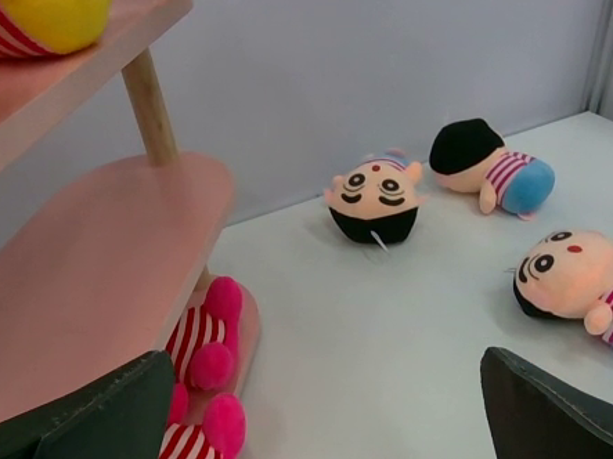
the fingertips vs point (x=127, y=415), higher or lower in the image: higher
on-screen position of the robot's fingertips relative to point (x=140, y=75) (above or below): below
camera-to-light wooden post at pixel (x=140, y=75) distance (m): 0.48
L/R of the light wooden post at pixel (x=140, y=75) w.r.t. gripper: left
